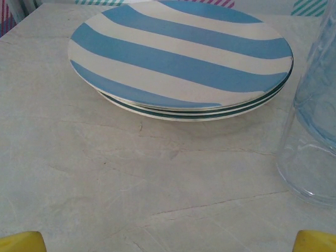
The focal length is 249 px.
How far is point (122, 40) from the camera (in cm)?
24.1
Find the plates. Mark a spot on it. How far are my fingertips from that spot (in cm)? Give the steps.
Where the fingertips would meet: at (168, 245), depth ≈ 9.3 cm
Plates: at (176, 56), depth ≈ 22.3 cm
Forward = object depth − fingertip depth = 22.3 − 9.3 = 13.0 cm
Right of the fingertips ≈ 0.8 cm
Down from the fingertips ≈ -12.1 cm
Distance = √(forward² + right² + down²) = √(13.0² + 0.8² + (-12.1)²) = 17.8 cm
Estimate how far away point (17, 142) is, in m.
0.204
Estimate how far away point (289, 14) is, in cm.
37.6
